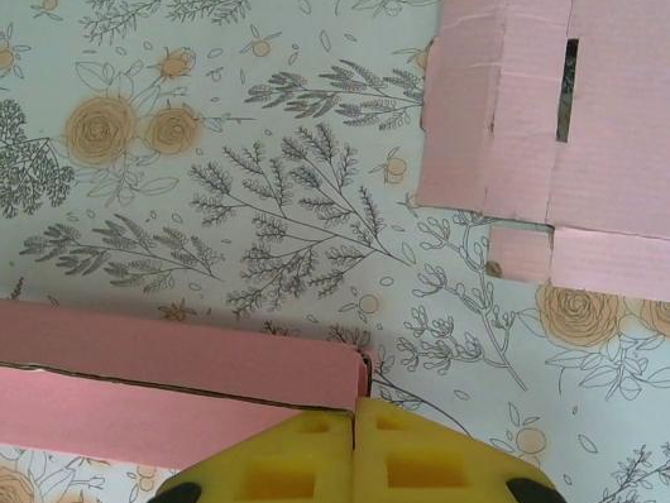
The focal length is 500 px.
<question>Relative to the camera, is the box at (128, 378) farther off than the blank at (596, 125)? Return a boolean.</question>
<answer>False</answer>
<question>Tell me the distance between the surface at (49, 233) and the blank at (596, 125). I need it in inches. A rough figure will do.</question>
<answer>11 inches</answer>
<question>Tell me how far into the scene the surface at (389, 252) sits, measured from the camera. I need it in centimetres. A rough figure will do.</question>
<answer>24 centimetres</answer>
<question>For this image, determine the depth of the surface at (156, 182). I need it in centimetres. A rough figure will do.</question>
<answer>26 centimetres</answer>
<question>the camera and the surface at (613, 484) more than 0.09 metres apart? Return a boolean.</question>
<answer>True</answer>
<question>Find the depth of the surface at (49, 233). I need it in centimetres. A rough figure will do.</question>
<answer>26 centimetres</answer>
